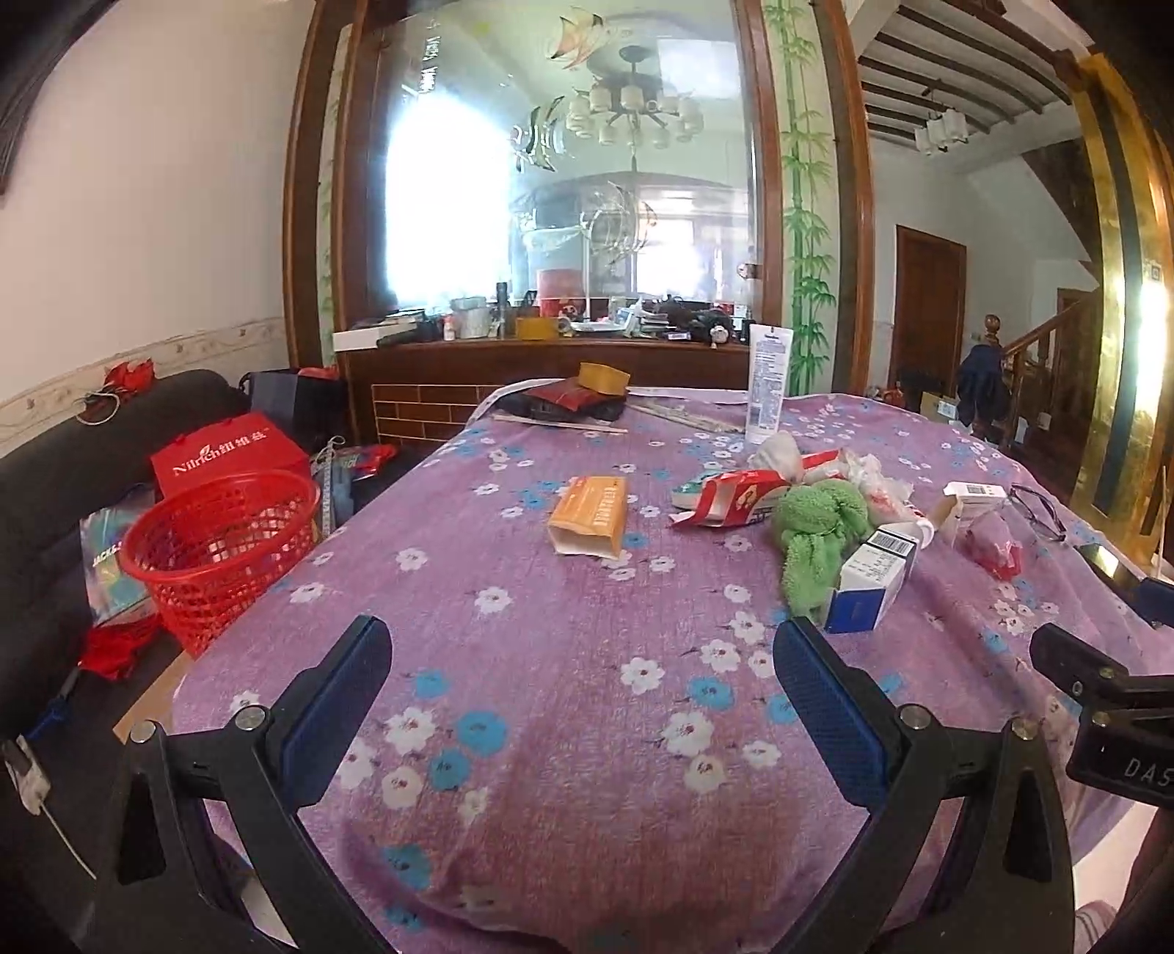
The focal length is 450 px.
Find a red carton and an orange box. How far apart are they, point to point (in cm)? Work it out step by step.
Red carton: pixel (734, 497), depth ≈ 32.9 cm
Orange box: pixel (589, 516), depth ≈ 32.9 cm
Difference across the image ≈ 11.1 cm
Depth difference = 32.9 - 32.9 = 0.0 cm
Straight-line distance = √(difference across the image² + depth difference²) = √(11.1² + 0.0²) = 11.1 cm
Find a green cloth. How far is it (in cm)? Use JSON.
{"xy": [819, 540], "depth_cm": 28.1}
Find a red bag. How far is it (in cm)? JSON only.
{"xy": [228, 452], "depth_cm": 78.0}
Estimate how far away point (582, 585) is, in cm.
29.0
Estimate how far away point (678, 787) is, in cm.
14.6
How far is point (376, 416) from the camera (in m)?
1.266
